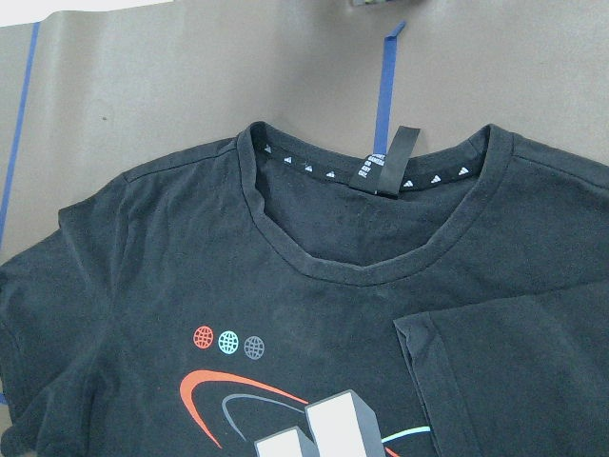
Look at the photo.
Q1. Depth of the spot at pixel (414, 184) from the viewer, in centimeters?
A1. 31.9 cm

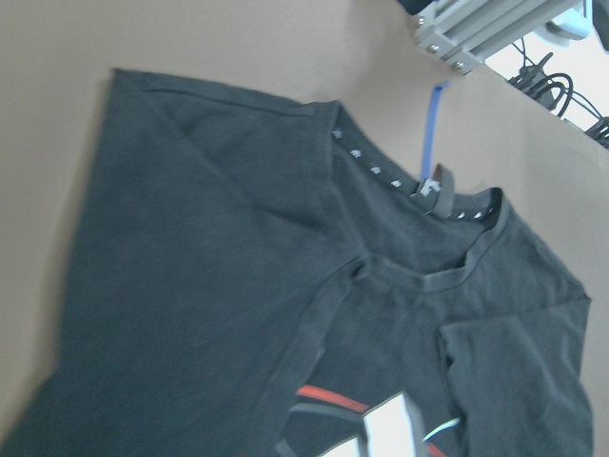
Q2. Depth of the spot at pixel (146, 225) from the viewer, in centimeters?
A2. 25.1 cm

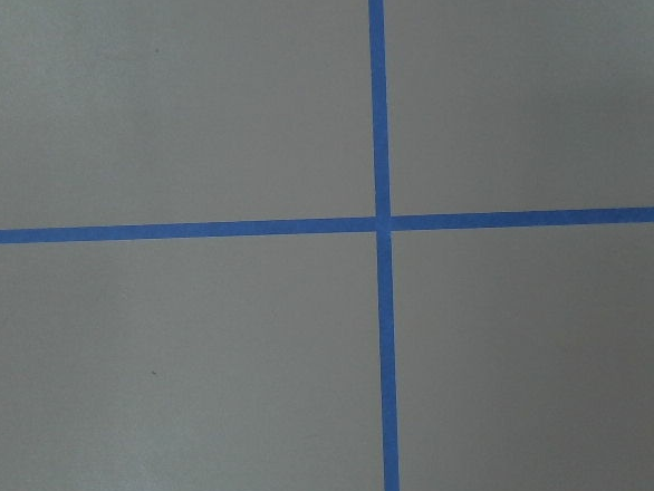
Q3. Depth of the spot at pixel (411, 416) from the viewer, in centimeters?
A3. 34.5 cm

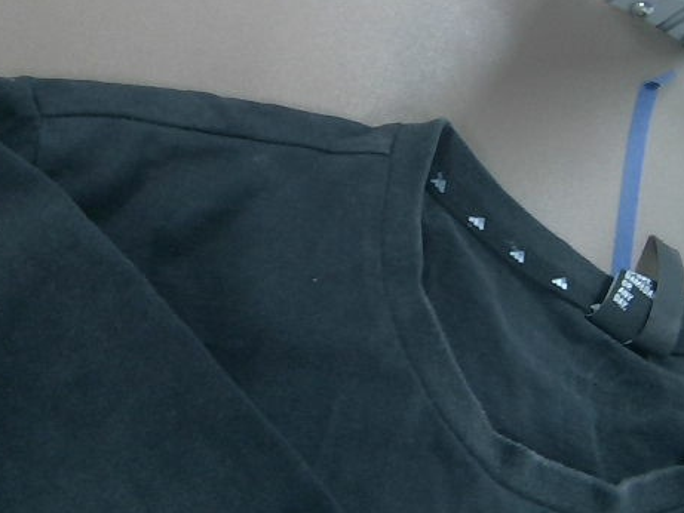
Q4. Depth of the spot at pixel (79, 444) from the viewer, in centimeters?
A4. 19.6 cm

